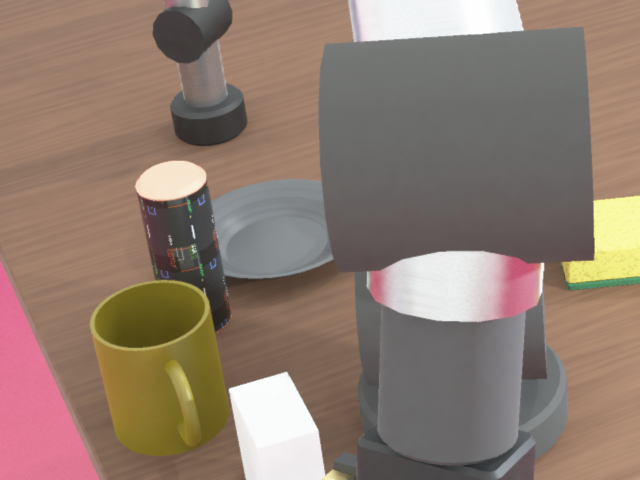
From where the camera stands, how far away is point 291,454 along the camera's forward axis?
1.039 meters

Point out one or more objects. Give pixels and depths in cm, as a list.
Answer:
- can (184, 232): 121.3 cm
- mug (163, 378): 112.0 cm

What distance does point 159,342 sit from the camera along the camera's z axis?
1202mm

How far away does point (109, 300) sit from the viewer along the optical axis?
1.164 metres

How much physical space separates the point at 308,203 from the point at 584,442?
1.251 ft

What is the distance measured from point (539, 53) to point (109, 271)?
0.702 meters

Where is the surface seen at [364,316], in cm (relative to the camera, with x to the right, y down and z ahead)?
(2.8, 4.9, 105.2)

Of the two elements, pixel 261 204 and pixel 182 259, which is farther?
pixel 261 204

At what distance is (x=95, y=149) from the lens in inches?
61.00

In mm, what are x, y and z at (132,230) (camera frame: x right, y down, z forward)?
(-162, -8, 1418)

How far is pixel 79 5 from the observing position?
1839 millimetres

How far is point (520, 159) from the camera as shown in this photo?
0.716m

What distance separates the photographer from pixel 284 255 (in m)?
1.348

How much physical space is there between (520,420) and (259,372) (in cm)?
22.5

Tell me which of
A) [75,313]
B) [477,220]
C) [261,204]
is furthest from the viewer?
[261,204]

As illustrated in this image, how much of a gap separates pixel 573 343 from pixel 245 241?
307 millimetres

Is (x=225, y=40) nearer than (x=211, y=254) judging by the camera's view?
No

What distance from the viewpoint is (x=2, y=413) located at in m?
2.692
